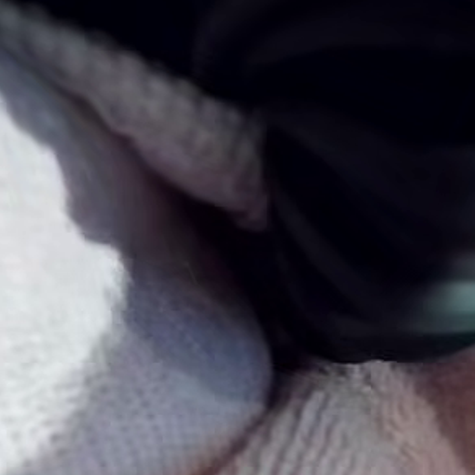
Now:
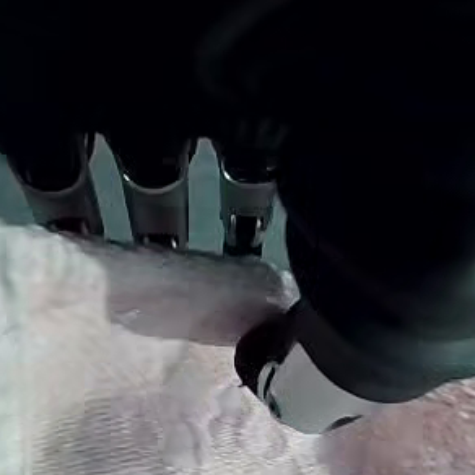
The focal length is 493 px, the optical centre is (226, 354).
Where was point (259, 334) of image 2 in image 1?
moved
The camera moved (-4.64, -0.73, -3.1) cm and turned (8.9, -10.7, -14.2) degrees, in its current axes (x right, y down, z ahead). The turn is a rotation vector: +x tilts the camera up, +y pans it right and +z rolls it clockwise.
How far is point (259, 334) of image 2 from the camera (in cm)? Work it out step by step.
Match in image 1: it moved, so can't triangulate
Estimated depth ≈ 12.2 cm
